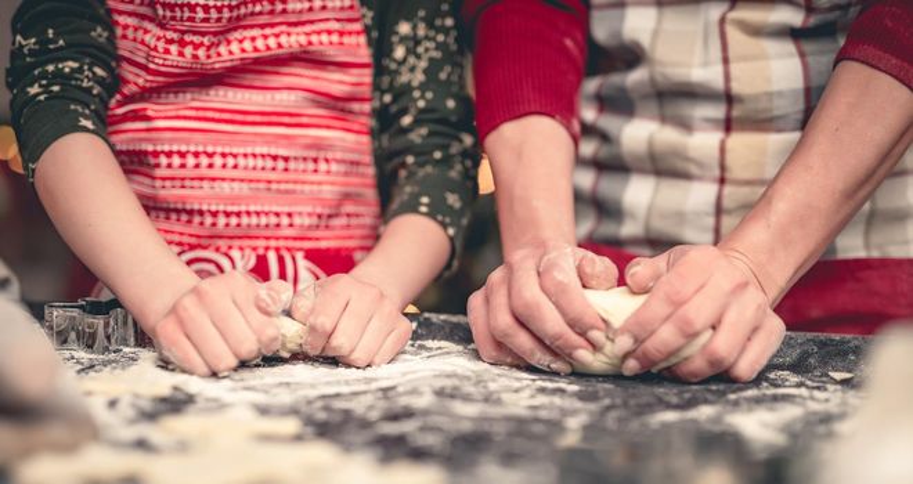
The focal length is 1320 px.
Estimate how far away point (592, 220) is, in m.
1.226
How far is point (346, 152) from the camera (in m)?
1.189
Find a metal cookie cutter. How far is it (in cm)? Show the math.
Location: (93, 327)
Opposite edges: (44, 320), (151, 339)
Size in the image = sqrt((151 - 44)^2 + (339 - 320)^2) = 109 px
Physical size: about 8.0 cm
Distance = focal length * physical size / size in the image = 1320 * 8.0 / 109 = 96.9 cm
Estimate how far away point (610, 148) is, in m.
1.202
